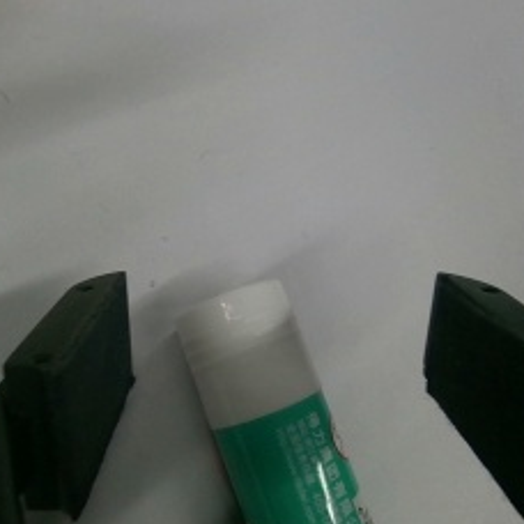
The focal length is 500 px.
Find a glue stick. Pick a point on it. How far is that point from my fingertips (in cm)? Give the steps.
Where the fingertips would meet: pixel (279, 309), depth: about 11.4 cm
Glue stick: pixel (279, 444), depth: about 9.5 cm
Ahead = object depth - fingertip depth = 9.5 - 11.4 = -1.9 cm
Right of the fingertips: about -0.1 cm
Down from the fingertips: about 2.5 cm
Total distance = sqrt(ahead^2 + right^2 + down^2) = sqrt((-1.9)^2 + (-0.1)^2 + 2.5^2) = 3.1 cm
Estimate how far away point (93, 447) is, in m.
0.07
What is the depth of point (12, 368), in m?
0.06
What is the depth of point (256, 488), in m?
0.10
